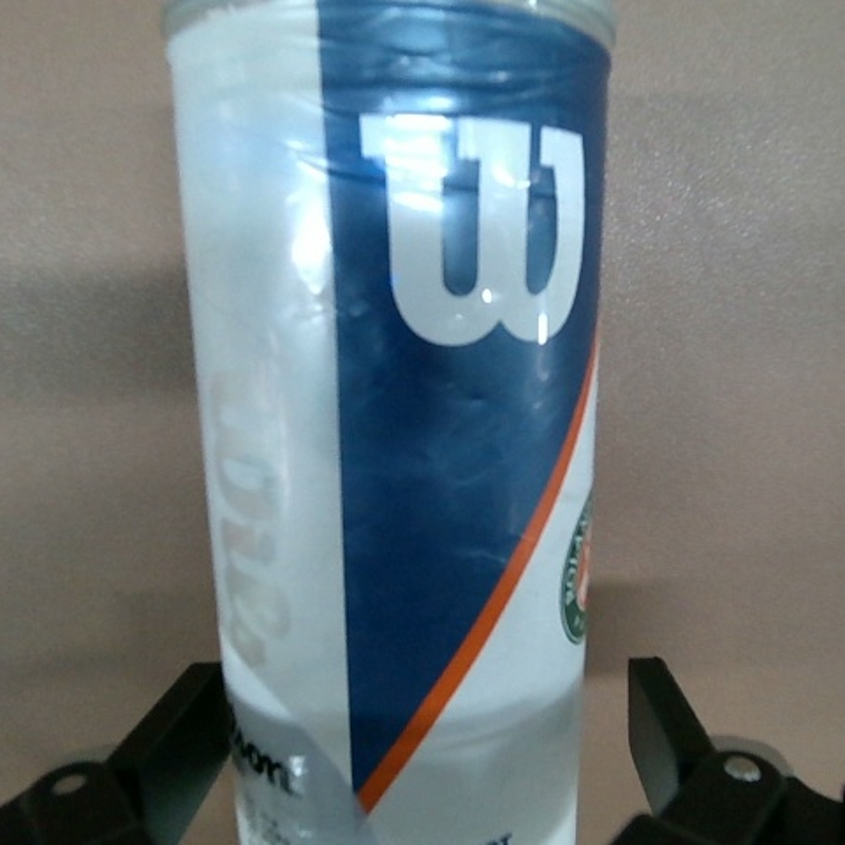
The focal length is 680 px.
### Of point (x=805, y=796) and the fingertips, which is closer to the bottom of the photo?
point (x=805, y=796)

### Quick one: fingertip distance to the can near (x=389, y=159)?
roughly 11.9cm

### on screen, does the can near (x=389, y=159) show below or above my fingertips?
above

